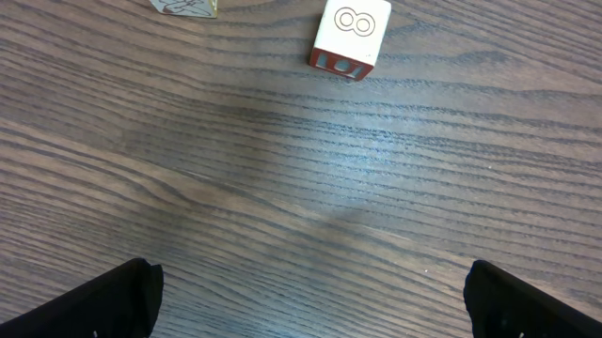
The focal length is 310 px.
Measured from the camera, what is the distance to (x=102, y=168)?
0.166 m

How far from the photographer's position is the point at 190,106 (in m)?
0.167

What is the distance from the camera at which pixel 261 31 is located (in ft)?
0.550

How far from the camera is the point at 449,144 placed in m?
0.175

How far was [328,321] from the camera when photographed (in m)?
0.176

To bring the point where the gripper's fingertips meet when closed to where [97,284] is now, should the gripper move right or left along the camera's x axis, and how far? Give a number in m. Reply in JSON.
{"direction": "left", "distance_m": 0.048}

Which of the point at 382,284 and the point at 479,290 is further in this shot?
the point at 382,284

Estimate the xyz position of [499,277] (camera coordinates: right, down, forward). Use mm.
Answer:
(51, 28, 79)

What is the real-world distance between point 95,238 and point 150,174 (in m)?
0.047

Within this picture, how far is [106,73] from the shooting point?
0.164 meters

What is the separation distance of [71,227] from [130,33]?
111mm

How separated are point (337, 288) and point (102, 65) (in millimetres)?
179

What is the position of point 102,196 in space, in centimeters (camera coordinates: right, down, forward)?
(-10.9, 1.5, 16.7)

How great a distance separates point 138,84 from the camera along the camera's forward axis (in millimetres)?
165

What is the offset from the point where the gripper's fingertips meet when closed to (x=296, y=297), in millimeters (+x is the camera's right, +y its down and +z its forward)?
(-2, 39, 79)

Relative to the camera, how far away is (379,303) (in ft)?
0.580

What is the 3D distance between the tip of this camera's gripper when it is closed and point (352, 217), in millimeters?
84

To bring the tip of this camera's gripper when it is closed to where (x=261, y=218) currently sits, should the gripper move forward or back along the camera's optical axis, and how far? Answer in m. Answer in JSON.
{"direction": "forward", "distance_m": 0.076}

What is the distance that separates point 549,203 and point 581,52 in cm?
9.0

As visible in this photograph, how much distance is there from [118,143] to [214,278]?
92mm

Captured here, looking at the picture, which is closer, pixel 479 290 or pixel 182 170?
pixel 479 290

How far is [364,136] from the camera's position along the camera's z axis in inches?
6.79

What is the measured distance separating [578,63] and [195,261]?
9.82 inches

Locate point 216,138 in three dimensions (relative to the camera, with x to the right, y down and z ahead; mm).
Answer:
(-47, -18, 168)

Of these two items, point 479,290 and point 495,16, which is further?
point 495,16
